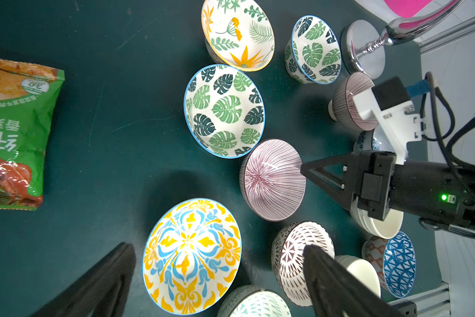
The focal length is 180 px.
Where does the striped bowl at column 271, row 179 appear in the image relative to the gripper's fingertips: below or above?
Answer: Above
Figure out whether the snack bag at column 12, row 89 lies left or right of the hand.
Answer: Left
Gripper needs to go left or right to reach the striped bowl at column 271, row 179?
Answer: Right
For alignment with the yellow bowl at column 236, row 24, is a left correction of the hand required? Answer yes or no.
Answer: No
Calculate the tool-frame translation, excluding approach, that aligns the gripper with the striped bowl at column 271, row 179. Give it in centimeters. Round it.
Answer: 9 centimeters to the right, 8 centimeters down
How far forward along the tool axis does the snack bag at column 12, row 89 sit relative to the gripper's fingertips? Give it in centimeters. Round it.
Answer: 12 centimeters
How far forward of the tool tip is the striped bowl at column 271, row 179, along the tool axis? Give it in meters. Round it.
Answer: 0.19 meters
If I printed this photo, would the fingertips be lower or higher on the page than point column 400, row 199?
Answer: Lower
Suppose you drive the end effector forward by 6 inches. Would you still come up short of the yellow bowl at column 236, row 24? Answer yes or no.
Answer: Yes
